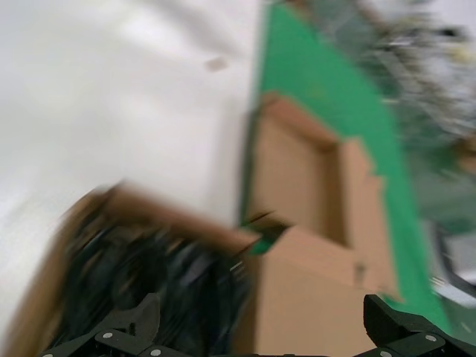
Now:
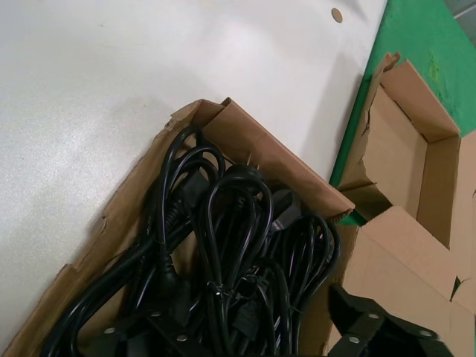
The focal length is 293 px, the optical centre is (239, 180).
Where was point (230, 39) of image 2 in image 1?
[117, 113]
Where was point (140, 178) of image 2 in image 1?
[46, 281]
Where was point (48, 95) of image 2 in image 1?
out of view
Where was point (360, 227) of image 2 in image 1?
[267, 254]
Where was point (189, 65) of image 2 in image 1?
[80, 150]
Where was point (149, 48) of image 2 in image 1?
[36, 145]
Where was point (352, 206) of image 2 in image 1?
[255, 239]
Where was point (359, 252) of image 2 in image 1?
[269, 276]
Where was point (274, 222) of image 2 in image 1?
[187, 276]
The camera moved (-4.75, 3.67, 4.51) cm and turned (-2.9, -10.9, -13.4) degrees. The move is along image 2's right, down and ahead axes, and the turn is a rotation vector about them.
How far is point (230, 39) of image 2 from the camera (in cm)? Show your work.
Match in image 1: (117, 113)
Lens distortion: small
Corrected for the turn = (117, 113) rotated by (2.9, 10.9, 13.4) degrees = (196, 82)
Parallax in y = 82 - 39 = 43 px
Pixels from centre = 82 - 180 = -98 px
Depth = (focal length · move down - pixels from centre · move ahead) / parallax = (293 · 3.67 - (-98) · 4.51) / 43 = (1075.31 - (-441.98)) / 43 = 1517.29 / 43 = 35.3 cm
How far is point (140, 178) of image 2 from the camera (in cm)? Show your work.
Match in image 1: (46, 281)
Lens distortion: small
Corrected for the turn = (46, 281) rotated by (2.9, 10.9, 13.4) degrees = (105, 220)
Parallax in y = 220 - 178 = 42 px
Pixels from centre = 220 - 180 = 40 px
Depth = (focal length · move down - pixels from centre · move ahead) / parallax = (293 · 3.67 - 40 · 4.51) / 42 = (1075.31 - 180.4) / 42 = 894.91 / 42 = 21.3 cm
